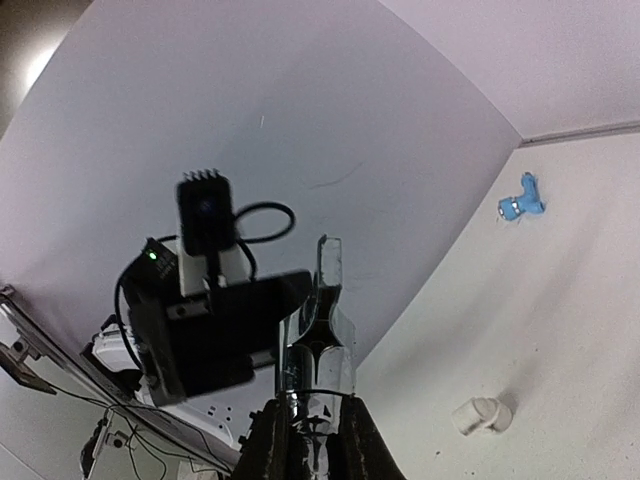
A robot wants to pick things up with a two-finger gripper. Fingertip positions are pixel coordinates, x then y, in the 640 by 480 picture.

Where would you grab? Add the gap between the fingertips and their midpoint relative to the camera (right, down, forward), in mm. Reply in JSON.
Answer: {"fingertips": [[461, 441], [506, 395]], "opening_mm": 72, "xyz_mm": [189, 197, 314]}

